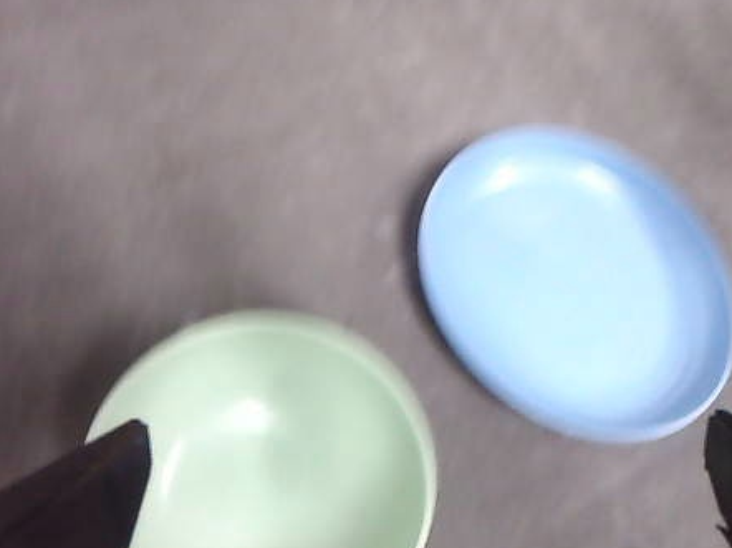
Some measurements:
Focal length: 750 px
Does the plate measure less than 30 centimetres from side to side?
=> Yes
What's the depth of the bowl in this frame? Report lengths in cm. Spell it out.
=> Thirty-four centimetres
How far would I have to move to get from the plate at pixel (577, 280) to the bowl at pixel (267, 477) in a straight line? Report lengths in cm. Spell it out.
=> Twenty-one centimetres
